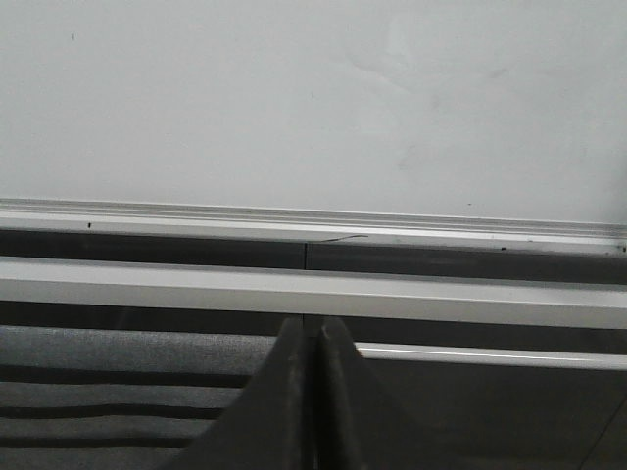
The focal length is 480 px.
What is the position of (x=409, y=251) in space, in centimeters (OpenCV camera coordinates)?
(5.3, 2.0, 26.9)

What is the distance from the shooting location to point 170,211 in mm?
260

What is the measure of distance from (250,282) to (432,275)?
0.355 ft

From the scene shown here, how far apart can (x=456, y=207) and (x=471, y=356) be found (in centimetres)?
12.7

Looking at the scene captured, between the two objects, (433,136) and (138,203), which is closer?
(433,136)

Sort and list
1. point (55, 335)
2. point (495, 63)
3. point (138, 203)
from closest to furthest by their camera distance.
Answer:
point (495, 63) → point (138, 203) → point (55, 335)

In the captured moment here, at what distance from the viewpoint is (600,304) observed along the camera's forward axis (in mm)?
283

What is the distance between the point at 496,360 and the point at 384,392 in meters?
0.276

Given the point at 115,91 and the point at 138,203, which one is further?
the point at 138,203

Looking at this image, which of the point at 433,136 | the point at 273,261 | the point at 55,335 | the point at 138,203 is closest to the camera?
the point at 433,136

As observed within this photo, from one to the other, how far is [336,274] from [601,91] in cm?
16.1

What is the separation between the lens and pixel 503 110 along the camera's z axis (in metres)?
0.219

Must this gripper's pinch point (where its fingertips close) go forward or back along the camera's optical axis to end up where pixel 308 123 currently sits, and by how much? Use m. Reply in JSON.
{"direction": "forward", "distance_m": 0.112}

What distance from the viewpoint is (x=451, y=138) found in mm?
228

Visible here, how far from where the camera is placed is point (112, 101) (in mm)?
231

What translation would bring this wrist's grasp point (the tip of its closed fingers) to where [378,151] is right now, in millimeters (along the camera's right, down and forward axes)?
(32, -64, 117)

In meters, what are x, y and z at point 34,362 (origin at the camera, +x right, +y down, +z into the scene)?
(-0.187, 0.099, 0.327)

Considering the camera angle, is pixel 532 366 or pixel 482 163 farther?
pixel 532 366

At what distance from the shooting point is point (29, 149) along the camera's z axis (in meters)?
0.249

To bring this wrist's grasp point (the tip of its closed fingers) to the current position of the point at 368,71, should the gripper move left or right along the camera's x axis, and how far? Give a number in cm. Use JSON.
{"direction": "right", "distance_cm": 2.4}

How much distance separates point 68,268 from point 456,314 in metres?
0.231

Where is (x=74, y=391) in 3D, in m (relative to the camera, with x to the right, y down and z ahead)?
(-0.167, 0.123, 0.341)

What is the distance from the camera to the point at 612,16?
0.638 ft

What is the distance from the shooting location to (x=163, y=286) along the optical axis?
283 mm

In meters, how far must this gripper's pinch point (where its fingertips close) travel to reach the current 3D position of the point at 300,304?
0.174

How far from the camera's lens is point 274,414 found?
0.240 ft

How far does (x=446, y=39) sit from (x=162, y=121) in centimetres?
13.5
